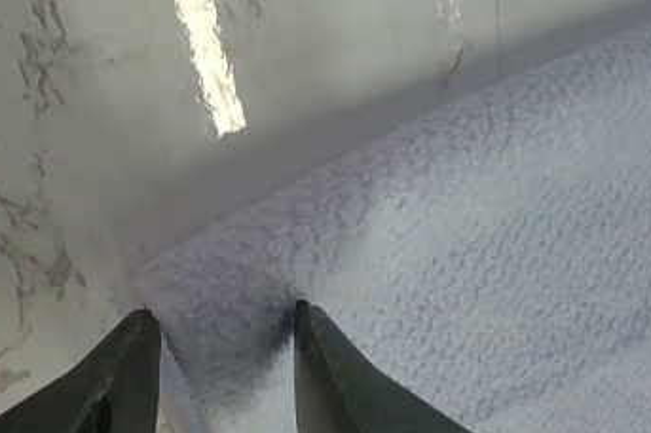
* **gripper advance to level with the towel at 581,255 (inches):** 1.6
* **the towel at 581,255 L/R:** right
